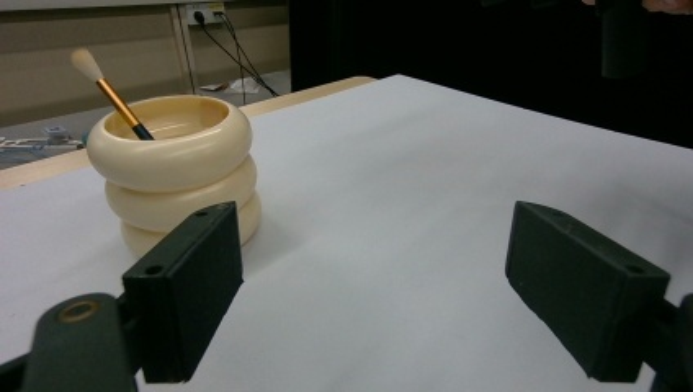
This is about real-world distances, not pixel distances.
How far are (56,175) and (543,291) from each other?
17.12 inches

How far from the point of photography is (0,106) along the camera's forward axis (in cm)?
124.1

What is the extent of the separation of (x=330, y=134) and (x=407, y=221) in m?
0.197

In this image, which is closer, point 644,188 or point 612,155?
point 644,188

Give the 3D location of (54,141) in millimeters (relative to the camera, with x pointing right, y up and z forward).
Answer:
(-1542, 291, 1857)

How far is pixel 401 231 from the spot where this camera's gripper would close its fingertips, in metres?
0.196

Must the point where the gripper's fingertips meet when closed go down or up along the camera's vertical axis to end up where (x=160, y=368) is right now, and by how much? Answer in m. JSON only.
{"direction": "down", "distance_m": 0.023}

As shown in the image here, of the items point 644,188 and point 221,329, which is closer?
point 221,329

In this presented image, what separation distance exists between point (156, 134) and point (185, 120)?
2.5cm

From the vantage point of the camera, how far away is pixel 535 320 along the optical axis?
23.2cm

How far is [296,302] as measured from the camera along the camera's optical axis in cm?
23.6

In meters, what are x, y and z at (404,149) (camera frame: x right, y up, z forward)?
(0.071, 0.058, 0.437)

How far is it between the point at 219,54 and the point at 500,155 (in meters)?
1.500

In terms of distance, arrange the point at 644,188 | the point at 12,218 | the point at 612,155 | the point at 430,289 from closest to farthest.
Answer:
the point at 430,289 < the point at 12,218 < the point at 644,188 < the point at 612,155

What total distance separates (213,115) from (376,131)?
257 mm

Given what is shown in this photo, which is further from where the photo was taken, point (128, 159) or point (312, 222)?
point (312, 222)

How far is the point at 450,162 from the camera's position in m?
0.415

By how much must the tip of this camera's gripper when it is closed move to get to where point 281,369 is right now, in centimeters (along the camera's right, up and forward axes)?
(-4.6, -8.9, 8.2)

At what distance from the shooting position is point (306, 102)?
0.566 m

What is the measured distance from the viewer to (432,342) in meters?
0.215

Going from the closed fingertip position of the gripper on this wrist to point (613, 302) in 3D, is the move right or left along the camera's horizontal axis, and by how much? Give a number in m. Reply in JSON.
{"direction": "right", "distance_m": 0.043}

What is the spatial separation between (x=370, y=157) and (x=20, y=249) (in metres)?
0.324

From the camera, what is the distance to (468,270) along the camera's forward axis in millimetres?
268

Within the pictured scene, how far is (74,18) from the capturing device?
1238 mm

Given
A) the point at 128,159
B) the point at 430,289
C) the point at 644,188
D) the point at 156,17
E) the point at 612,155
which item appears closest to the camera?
the point at 128,159

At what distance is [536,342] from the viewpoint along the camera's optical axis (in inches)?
8.58

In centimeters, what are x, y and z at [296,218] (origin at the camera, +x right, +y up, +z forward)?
(-4.4, -1.9, 31.2)
